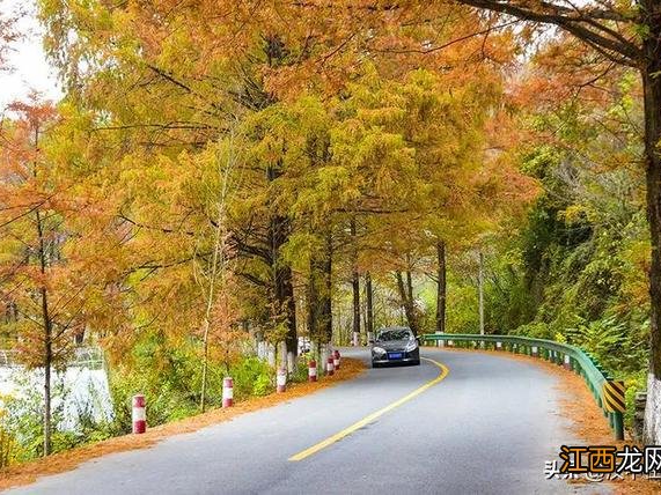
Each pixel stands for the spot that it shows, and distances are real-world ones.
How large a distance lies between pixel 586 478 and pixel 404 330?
17688mm

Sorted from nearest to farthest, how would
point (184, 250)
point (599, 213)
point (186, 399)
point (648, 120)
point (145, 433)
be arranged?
point (648, 120), point (145, 433), point (184, 250), point (186, 399), point (599, 213)

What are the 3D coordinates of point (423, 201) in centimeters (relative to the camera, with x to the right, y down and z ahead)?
(255, -126, 1877)

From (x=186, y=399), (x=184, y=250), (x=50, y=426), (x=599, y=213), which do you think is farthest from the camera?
(x=599, y=213)

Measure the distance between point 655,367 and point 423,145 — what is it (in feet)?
36.9

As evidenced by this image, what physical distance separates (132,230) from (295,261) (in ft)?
13.7

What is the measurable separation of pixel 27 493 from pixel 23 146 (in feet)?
23.0

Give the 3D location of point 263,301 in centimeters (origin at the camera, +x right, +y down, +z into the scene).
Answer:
(-201, 161, 2056)

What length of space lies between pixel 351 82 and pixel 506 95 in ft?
13.5

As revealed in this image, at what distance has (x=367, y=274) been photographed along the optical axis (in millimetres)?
39153

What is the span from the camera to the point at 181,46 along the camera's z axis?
16.0 m

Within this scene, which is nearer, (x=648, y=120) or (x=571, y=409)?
(x=648, y=120)

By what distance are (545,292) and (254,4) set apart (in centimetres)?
2706

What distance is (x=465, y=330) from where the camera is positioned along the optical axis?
1685 inches

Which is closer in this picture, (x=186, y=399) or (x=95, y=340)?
(x=95, y=340)

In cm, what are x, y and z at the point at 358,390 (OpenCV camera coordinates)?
(67, 346, 1657)

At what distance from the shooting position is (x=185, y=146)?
60.6 ft

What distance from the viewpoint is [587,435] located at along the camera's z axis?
9.75 metres

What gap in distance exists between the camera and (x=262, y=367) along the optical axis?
22219mm

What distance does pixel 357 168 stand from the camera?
16.5 m

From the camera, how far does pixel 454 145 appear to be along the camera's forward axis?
17519mm

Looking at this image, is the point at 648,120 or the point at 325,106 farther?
the point at 325,106

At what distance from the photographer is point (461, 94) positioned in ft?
49.5
